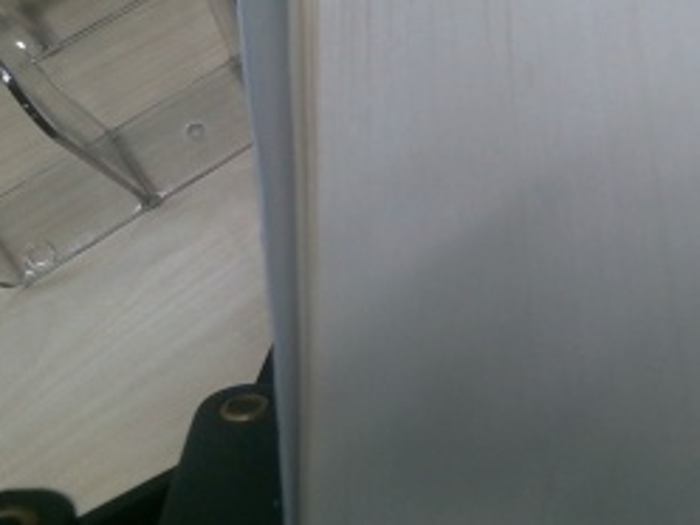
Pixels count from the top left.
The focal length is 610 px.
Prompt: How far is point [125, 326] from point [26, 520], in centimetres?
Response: I get 27.1 cm.

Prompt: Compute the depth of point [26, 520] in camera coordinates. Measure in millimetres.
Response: I'd estimate 67 mm.

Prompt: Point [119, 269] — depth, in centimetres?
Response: I'd estimate 32.8 cm.

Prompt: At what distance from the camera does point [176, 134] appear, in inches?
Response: Close to 13.2 in.

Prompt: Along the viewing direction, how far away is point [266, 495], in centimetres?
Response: It's roughly 6.9 cm from the lens.

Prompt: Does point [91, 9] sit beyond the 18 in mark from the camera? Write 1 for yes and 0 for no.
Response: 0

